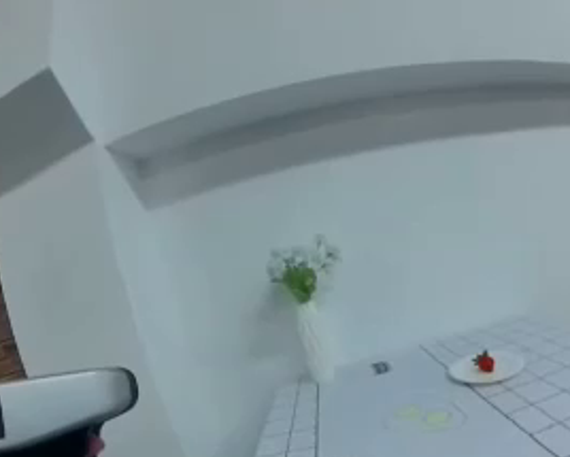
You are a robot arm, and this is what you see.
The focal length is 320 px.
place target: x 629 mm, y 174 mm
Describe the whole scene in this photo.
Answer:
A white vase of white flowers with green leaves stands by a pale wall, near a white plate with a red item on it. The surface is pale, with areas of white tile pattern and dark grid lines. A recessed grey ledge runs along the wall above, and part of a silver and black object shows at the lower left.
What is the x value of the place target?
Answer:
The x value of the place target is 629 mm.
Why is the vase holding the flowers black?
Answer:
It isn't black; the vase is white.
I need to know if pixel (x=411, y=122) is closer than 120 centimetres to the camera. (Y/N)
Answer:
Y
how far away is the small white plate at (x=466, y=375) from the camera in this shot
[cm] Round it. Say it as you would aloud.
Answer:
Fifty-two centimetres
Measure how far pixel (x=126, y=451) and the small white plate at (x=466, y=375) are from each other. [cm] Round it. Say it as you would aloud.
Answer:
Eighty-three centimetres
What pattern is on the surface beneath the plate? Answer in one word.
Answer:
Grid
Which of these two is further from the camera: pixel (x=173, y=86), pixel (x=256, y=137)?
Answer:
Pixel (x=256, y=137)
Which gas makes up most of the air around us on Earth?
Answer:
Nitrogen makes up most of Earth's air.
